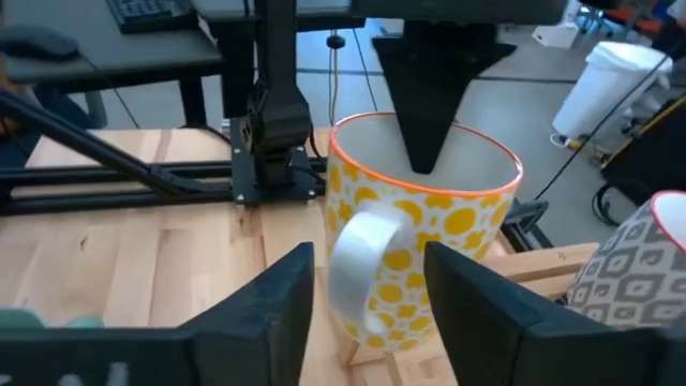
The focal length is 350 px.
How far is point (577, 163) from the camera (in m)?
2.175
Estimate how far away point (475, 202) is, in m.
0.125
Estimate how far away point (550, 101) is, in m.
2.757
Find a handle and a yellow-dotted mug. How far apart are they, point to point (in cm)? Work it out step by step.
Handle: pixel (370, 231), depth ≈ 12.5 cm
Yellow-dotted mug: pixel (397, 208), depth ≈ 13.0 cm
Offset in the image plane ≈ 1.3 cm
Depth offset = 13.0 - 12.5 = 0.5 cm
Total distance = sqrt(offset in the image plane^2 + depth offset^2) = sqrt(1.3^2 + 0.5^2) = 1.4 cm
